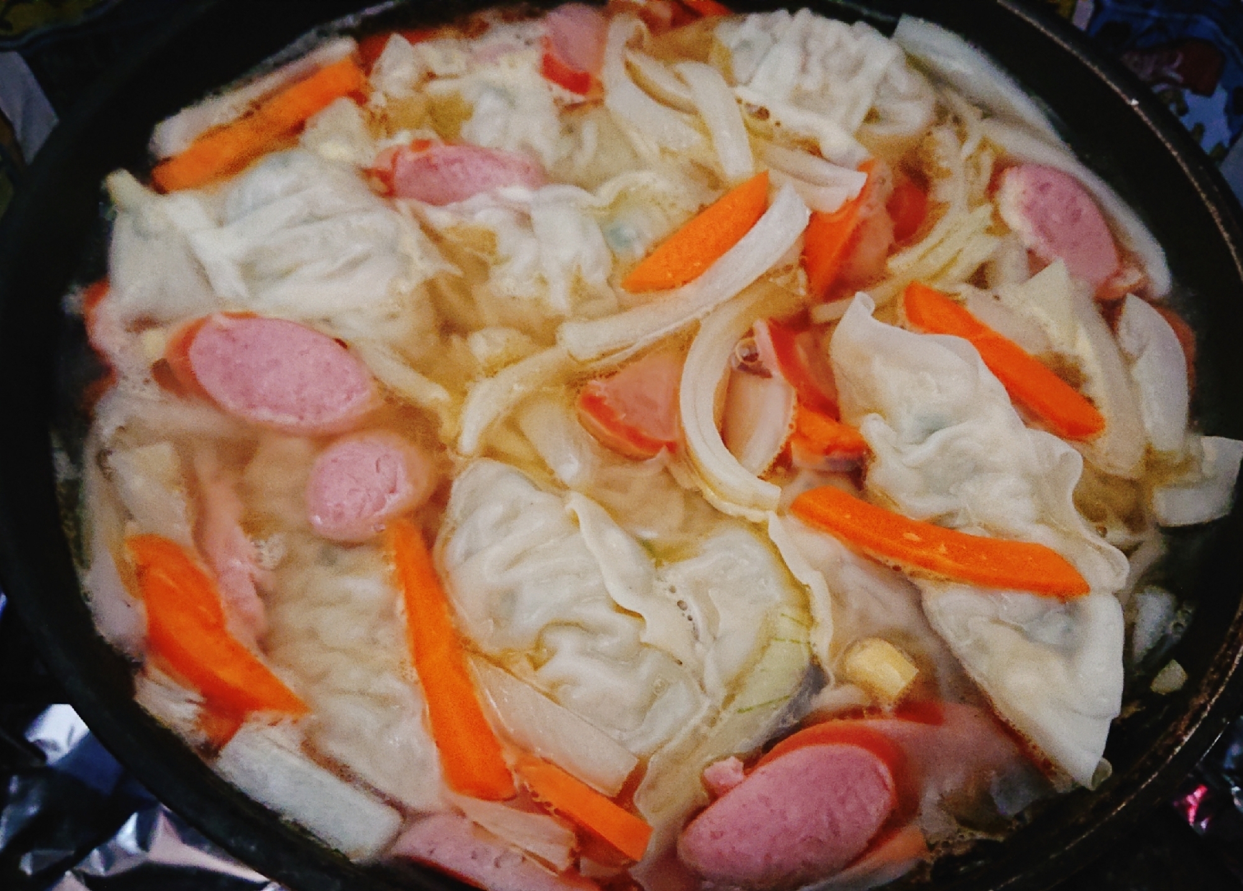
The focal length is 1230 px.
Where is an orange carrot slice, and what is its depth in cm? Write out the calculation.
Position in the image: (938, 546)
Edges: (791, 506), (1087, 588)
Span in the image = sqrt((1087 - 791)**2 + (588 - 506)**2) = 307 px
Real span ~ 5.7 cm
Depth = focal length * real span / span in the image = 1230 * 5.7 / 307 = 22.8 cm
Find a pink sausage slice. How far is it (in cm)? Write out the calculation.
Position in the image: (792, 818)
Edges: (685, 863), (891, 776)
Span in the image = sqrt((891 - 685)**2 + (863 - 776)**2) = 224 px
Real span ~ 3.9 cm
Depth = focal length * real span / span in the image = 1230 * 3.9 / 224 = 21.4 cm
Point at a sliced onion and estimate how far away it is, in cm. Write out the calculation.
Position in the image: (696, 291)
Edges: (577, 358), (808, 216)
Span in the image = sqrt((808 - 577)**2 + (358 - 216)**2) = 271 px
Real span ~ 5.6 cm
Depth = focal length * real span / span in the image = 1230 * 5.6 / 271 = 25.4 cm
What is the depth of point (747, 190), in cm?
25.9
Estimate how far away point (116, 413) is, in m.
0.241
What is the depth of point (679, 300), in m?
0.254
